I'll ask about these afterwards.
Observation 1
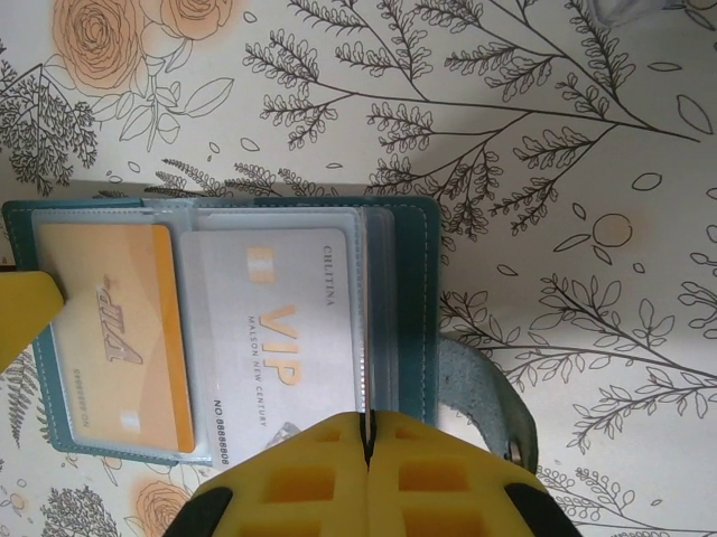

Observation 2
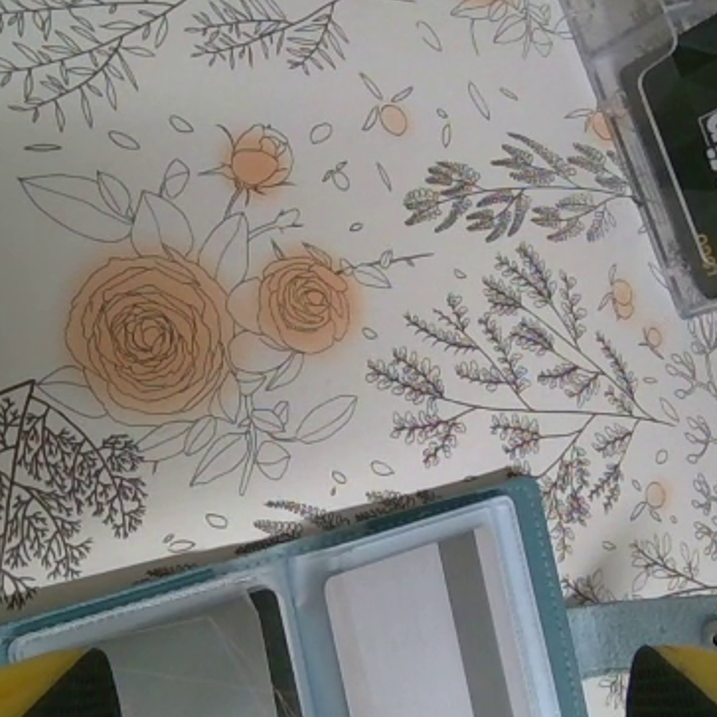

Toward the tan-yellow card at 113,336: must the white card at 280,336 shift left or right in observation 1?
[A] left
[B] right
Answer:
A
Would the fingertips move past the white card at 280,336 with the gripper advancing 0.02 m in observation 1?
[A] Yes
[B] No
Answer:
B
